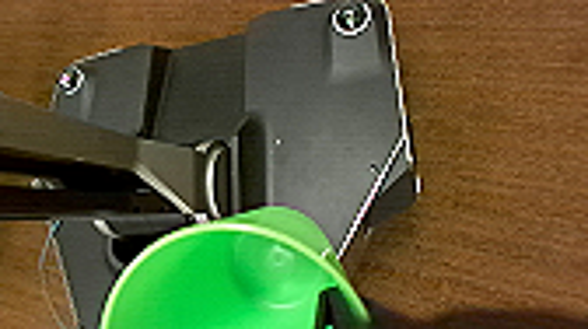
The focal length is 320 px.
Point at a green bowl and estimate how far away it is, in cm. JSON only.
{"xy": [236, 281], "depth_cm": 17.5}
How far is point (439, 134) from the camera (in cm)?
67.2
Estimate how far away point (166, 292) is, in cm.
14.7
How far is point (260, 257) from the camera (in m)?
0.178
